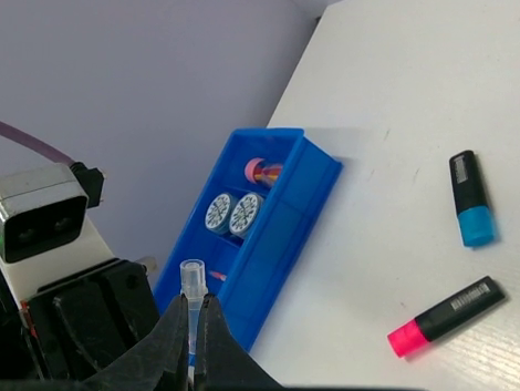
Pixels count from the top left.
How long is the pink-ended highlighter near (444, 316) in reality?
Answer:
104 millimetres
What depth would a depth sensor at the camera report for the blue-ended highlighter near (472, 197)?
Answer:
402 millimetres
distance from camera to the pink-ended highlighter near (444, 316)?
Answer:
380 millimetres
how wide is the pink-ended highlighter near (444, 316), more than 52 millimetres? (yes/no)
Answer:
no
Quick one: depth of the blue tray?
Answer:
578 millimetres
